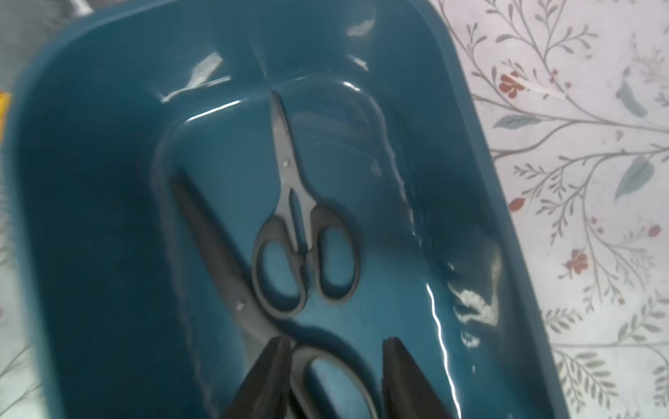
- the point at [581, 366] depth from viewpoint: 16 cm
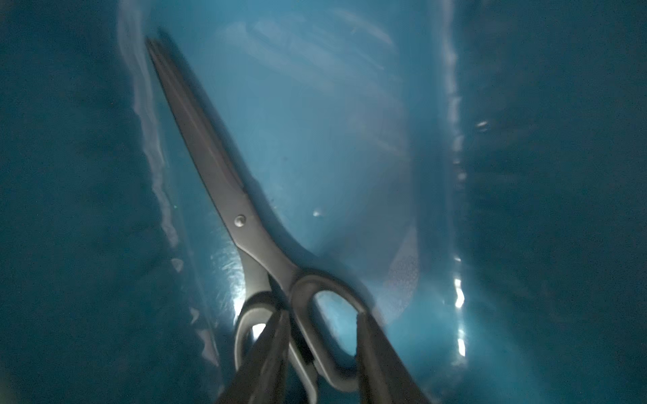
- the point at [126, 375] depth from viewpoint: 8 cm
